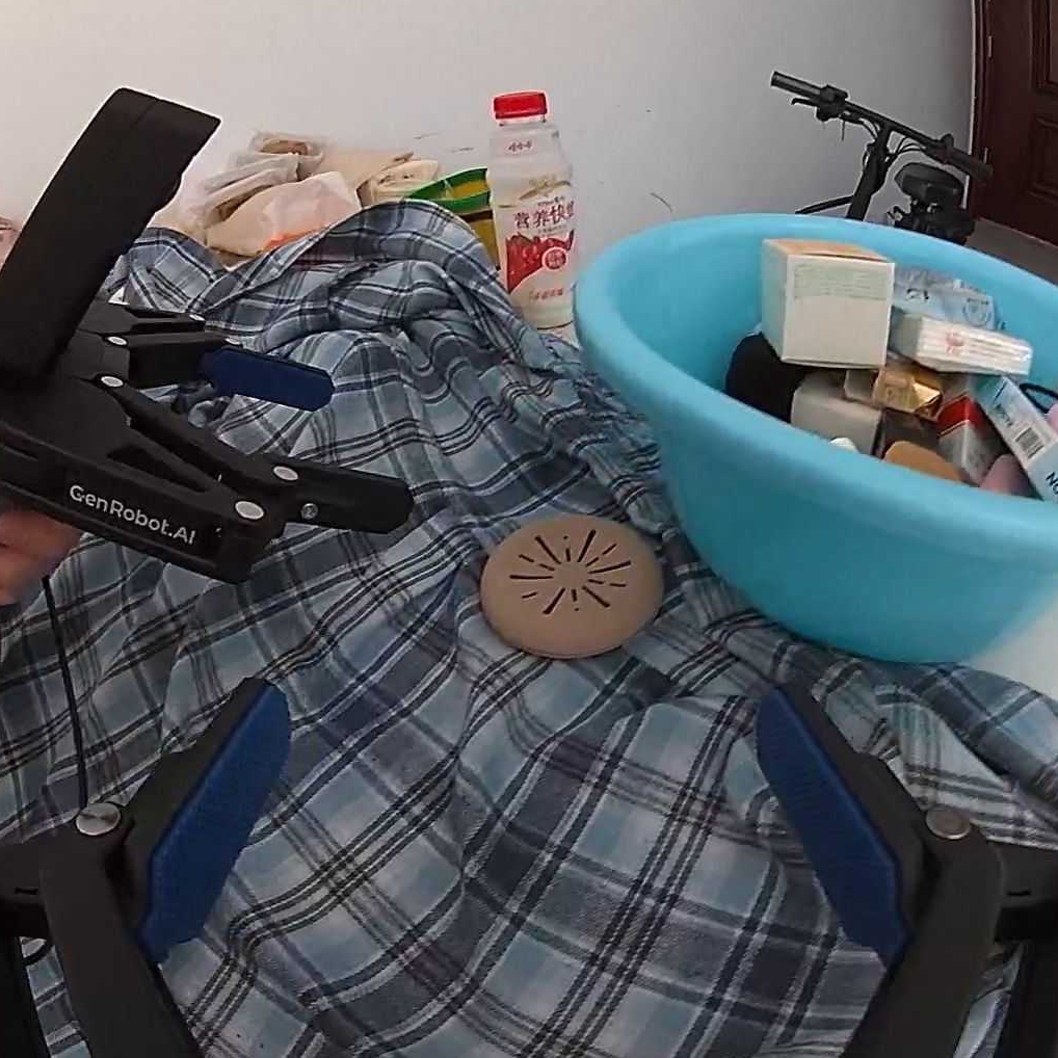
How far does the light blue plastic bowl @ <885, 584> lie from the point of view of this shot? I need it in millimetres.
Maybe 182mm.
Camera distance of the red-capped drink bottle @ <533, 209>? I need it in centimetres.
Approximately 43.6cm.
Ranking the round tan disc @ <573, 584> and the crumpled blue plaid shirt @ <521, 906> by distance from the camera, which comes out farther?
I think the round tan disc.
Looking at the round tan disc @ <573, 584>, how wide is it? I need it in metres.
Somewhere near 0.081m.
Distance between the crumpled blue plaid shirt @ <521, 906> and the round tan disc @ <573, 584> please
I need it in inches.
I'd say 5.5in.
